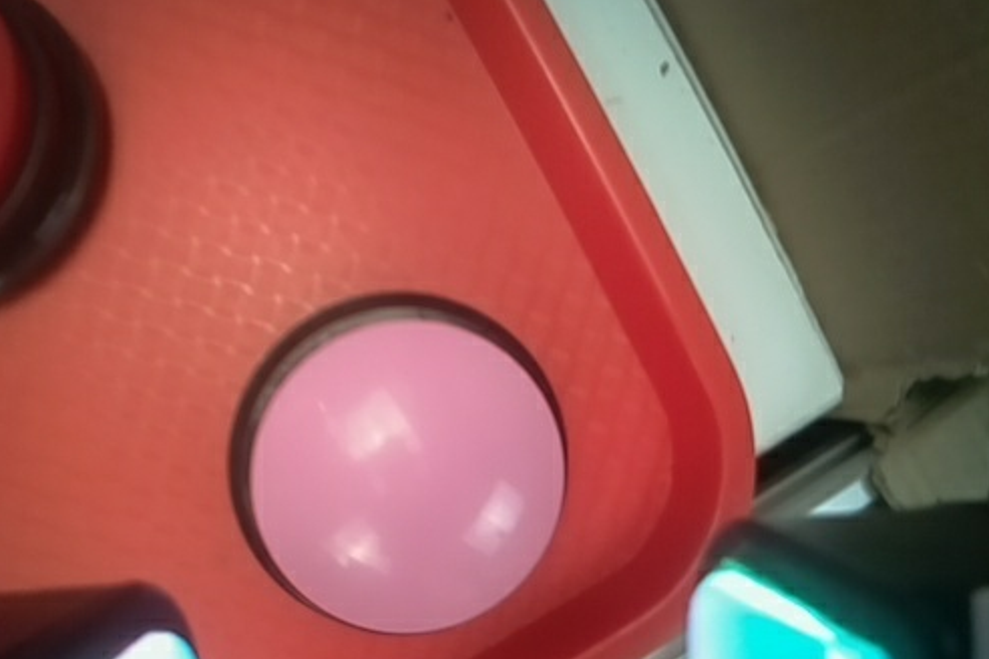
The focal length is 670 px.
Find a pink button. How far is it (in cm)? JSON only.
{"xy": [405, 465], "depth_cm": 14.6}
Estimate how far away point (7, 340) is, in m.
0.164
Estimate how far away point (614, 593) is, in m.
0.188
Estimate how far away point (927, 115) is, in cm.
14.1
